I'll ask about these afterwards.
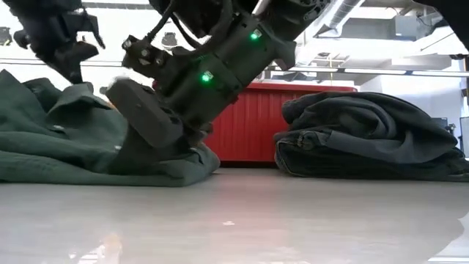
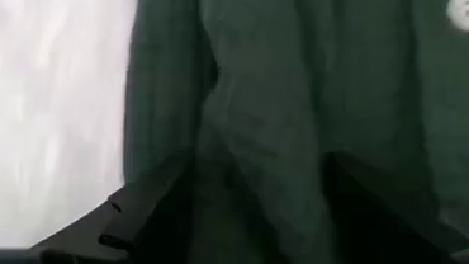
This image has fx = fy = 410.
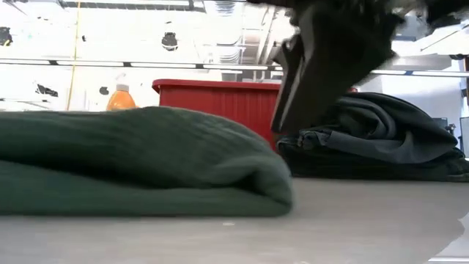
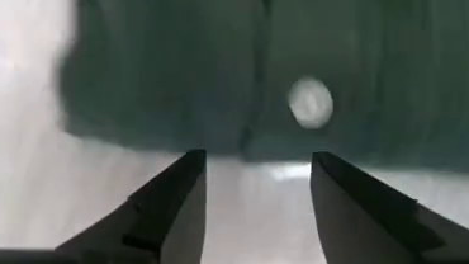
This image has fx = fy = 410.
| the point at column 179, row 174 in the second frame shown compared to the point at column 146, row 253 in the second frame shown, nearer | the point at column 146, row 253 in the second frame shown |
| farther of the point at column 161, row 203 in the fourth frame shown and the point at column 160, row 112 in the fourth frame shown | the point at column 160, row 112 in the fourth frame shown |
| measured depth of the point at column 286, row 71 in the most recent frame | 15 cm |
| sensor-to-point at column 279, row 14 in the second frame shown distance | 11 cm |
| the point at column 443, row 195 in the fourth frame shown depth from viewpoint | 18 cm |
